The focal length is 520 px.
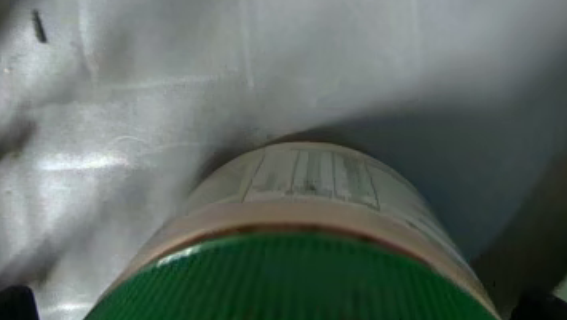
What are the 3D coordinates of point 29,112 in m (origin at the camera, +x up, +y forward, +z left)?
(0.012, 0.126, 0.063)

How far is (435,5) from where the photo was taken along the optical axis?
11.4 cm

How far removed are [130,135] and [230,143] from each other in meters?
0.03

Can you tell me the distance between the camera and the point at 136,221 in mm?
130

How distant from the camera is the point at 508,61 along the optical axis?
0.12 meters

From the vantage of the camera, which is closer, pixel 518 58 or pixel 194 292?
pixel 194 292

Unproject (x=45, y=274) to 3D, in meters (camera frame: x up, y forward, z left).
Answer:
(-0.030, 0.135, 0.062)

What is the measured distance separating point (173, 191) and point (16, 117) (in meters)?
0.04

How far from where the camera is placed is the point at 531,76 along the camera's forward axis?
116 millimetres

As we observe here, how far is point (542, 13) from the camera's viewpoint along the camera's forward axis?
0.11 metres

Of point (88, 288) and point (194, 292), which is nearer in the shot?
point (194, 292)

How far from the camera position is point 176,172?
0.13m

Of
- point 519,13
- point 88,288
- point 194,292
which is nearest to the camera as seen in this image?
point 194,292

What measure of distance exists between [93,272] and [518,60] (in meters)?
0.12

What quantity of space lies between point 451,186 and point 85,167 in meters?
0.09

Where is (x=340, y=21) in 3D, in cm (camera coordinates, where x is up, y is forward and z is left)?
(3.1, 11.6, -1.3)

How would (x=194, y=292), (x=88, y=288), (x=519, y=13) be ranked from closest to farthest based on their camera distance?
(x=194, y=292), (x=519, y=13), (x=88, y=288)

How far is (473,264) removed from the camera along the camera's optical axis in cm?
12.5

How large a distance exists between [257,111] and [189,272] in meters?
0.07

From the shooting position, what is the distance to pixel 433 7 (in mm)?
114

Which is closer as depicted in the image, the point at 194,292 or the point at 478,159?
the point at 194,292

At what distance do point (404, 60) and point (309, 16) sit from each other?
24 millimetres

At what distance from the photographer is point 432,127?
0.12m
